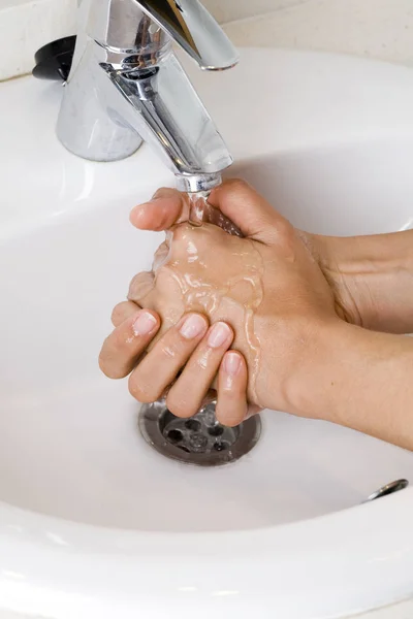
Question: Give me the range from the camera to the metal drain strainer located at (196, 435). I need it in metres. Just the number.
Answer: 0.785

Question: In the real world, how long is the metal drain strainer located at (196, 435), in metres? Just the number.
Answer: 0.067

